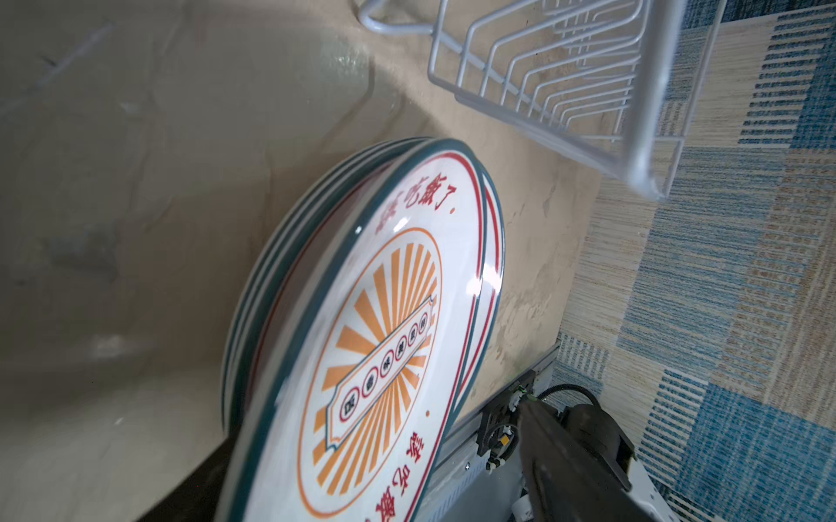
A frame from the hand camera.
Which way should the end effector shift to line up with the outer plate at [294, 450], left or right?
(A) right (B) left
B
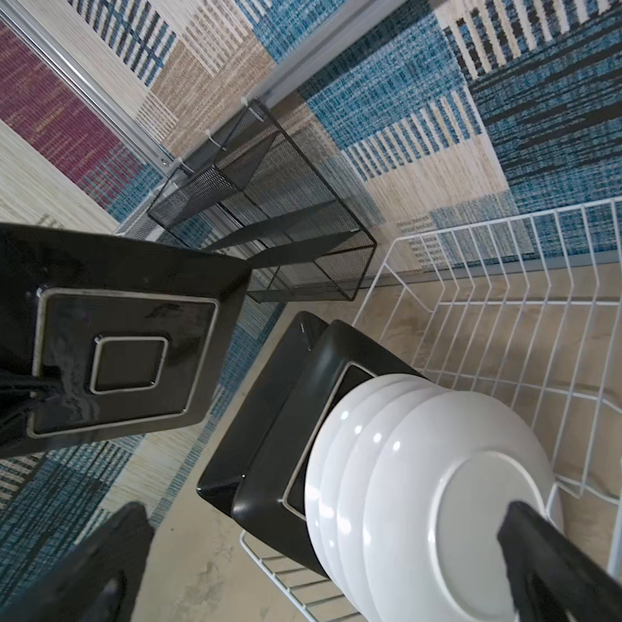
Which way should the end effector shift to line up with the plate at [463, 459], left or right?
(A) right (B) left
A
